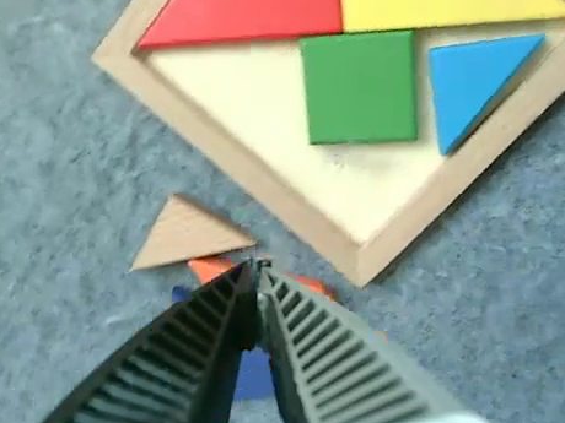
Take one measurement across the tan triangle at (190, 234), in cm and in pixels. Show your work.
Physical span ≈ 2.3 cm
Endpoints: (182, 195), (195, 257)
Span in pixels = √((195 − 182)² + (257 − 195)²) = 63 px
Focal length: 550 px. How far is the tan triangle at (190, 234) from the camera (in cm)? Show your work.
Depth = focal length × physical span ÷ span in pixels = 550 × 2.3 ÷ 63 = 20.1 cm
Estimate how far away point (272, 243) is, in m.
0.202
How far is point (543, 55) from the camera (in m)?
0.170
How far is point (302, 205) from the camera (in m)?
0.190
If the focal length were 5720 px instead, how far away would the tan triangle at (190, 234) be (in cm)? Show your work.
Depth = focal length × physical span ÷ span in pixels = 5720 × 2.3 ÷ 63 = 208.8 cm
